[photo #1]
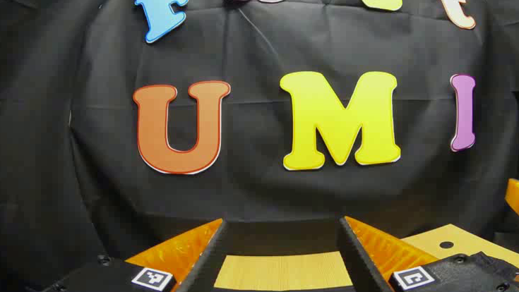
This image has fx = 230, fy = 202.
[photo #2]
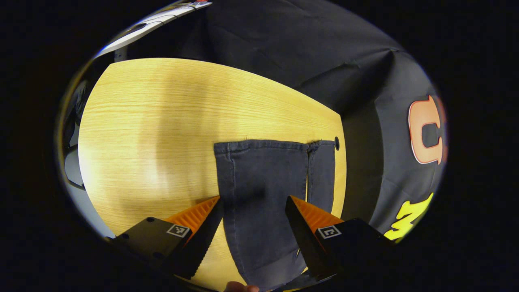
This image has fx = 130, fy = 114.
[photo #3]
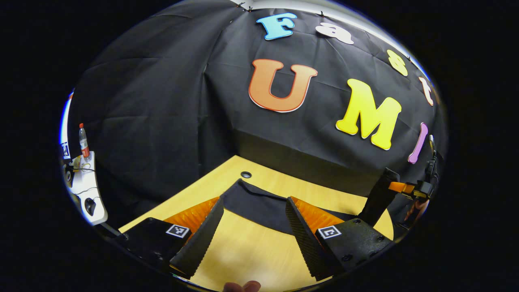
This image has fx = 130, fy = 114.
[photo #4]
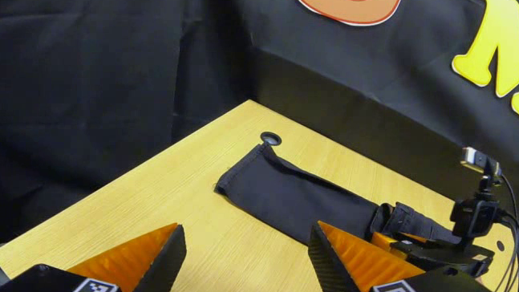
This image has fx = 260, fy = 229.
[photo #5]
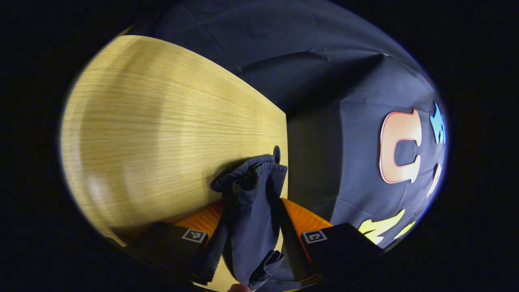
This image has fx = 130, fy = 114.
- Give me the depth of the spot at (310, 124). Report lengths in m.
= 0.383
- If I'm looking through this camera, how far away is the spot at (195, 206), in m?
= 0.099
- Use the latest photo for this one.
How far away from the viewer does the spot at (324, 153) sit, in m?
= 0.360
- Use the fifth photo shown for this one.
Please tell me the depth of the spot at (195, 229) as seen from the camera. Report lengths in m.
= 0.067
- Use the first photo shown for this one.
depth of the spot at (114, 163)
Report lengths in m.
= 0.610
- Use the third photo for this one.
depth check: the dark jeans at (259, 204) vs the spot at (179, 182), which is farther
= spot at (179, 182)
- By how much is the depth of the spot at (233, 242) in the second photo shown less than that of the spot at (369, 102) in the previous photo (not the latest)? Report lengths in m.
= 0.410
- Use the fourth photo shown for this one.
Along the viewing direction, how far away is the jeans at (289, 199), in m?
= 0.472
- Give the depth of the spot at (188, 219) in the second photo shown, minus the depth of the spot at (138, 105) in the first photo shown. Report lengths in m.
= -0.520
